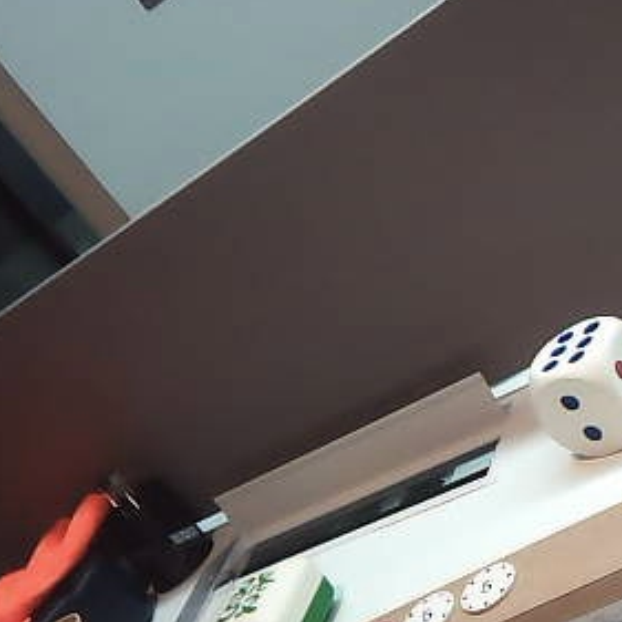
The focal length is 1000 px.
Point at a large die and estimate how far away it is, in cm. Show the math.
Pixel: (600, 377)
Endpoints: (578, 324), (619, 448)
Apparent span = √((619 - 578)² + (448 - 324)²) = 131 px
Physical span ≈ 10.4 cm
Depth = focal length × physical span / apparent span = 1000 × 10.4 / 131 = 79.4 cm
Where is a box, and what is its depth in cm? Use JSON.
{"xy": [605, 605], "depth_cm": 55.4}
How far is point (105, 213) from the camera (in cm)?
238.8
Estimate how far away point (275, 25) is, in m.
2.457
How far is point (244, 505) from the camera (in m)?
1.105
